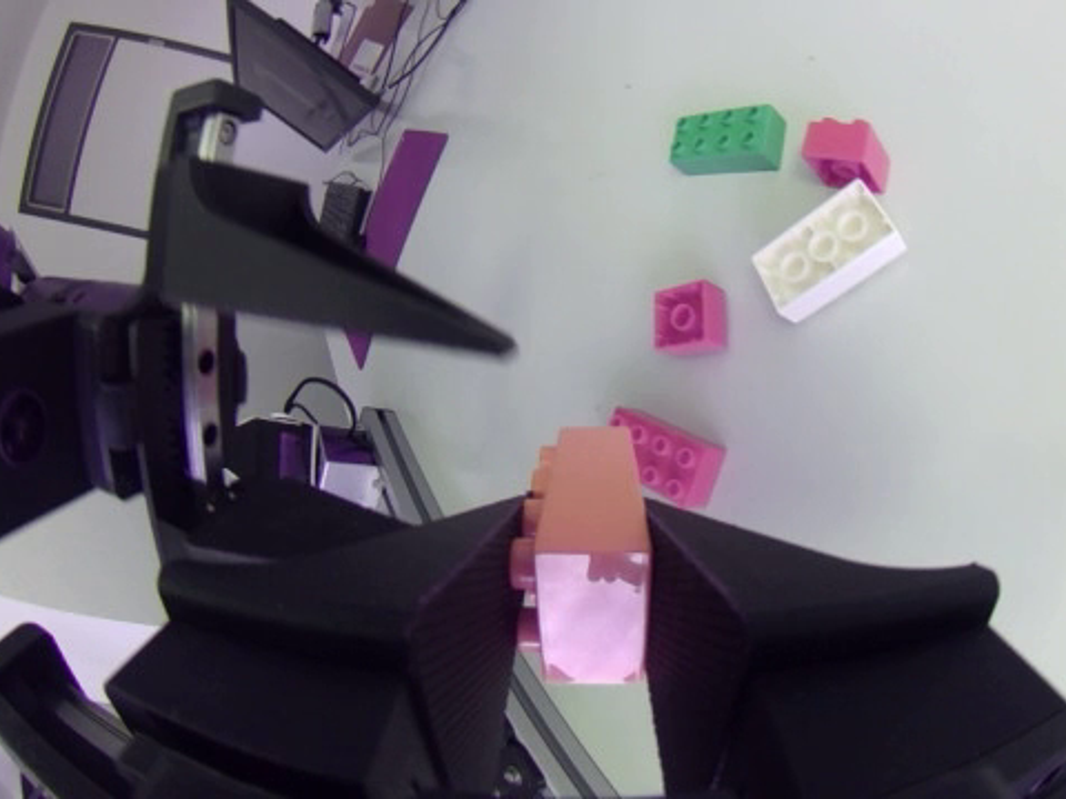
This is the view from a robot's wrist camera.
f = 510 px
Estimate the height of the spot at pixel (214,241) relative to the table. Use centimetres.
Its height is 21.8 cm.

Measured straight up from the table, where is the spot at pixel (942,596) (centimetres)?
It's 15.1 cm up.

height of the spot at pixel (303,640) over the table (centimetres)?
It's 20.2 cm up.

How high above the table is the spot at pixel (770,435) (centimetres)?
Its height is 0.0 cm.

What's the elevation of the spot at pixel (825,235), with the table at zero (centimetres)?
Its height is 2.1 cm.

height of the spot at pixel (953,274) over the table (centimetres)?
Its height is 0.0 cm.

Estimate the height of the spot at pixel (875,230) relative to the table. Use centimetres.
It's 2.1 cm up.

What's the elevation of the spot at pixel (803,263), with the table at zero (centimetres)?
Its height is 1.9 cm.

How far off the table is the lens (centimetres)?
It's 21.2 cm up.

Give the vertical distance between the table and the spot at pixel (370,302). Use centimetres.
Its height is 18.6 cm.

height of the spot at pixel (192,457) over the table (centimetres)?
It's 21.7 cm up.

